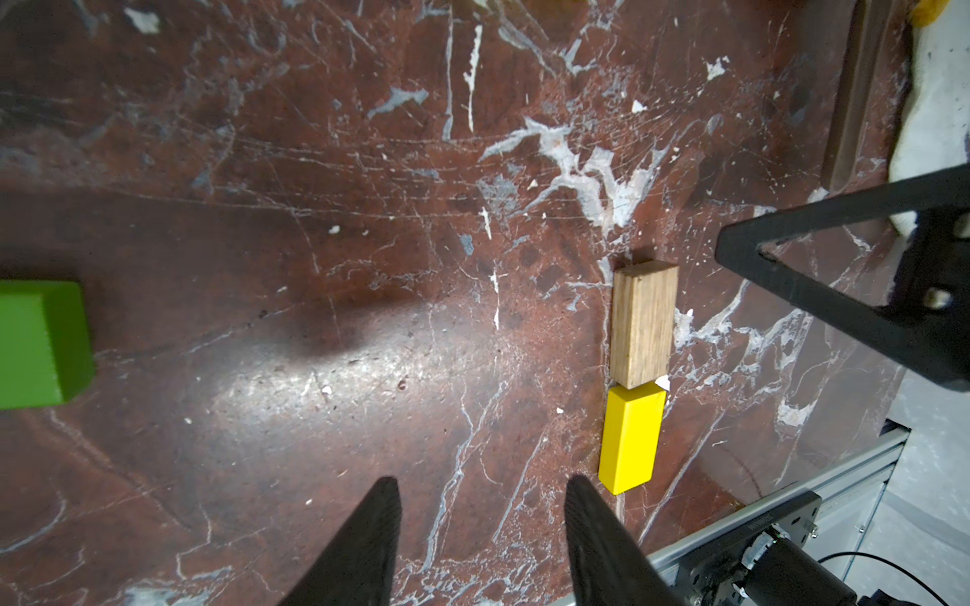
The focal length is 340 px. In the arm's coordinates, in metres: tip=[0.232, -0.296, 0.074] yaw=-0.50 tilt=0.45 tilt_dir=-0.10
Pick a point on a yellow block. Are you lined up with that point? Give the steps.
Yellow block: at (634, 407)
Going straight down, the gripper lands at: (424, 383)
Gap right in the picture ≈ 0.112 m
Gap up in the picture ≈ -0.031 m
Picture right, in the arm's axes = (cos(yaw), sin(yaw)) = (cos(-0.50), sin(-0.50)) = (0.878, -0.479)
Picture up, in the arm's axes = (-sin(yaw), cos(yaw)) = (0.479, 0.878)
Move = gap right * picture right + gap up * picture up = 0.112 * (0.878, -0.479) + (-0.031) * (0.479, 0.878) = (0.083, -0.081) m
Goal = tip + move = (0.232, -0.296) + (0.083, -0.081) = (0.315, -0.377) m
Distance to move = sqrt(0.083^2 + (-0.081)^2) = 0.116 m
Lined up (within 0.02 m)? 0.116 >= 0.02, so no
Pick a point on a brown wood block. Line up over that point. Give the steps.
Brown wood block: at (644, 285)
Going straight down, the gripper lands at: (424, 383)
Gap right in the picture ≈ 0.106 m
Gap up in the picture ≈ 0.035 m
Picture right, in the arm's axes = (cos(yaw), sin(yaw)) = (cos(-0.50), sin(-0.50)) = (0.878, -0.479)
Picture up, in the arm's axes = (-sin(yaw), cos(yaw)) = (0.479, 0.878)
Move = gap right * picture right + gap up * picture up = 0.106 * (0.878, -0.479) + 0.035 * (0.479, 0.878) = (0.110, -0.020) m
Goal = tip + move = (0.232, -0.296) + (0.110, -0.020) = (0.342, -0.316) m
Distance to move = sqrt(0.110^2 + (-0.020)^2) = 0.112 m
Lined up before moving (within 0.02 m)? 0.112 >= 0.02, so no
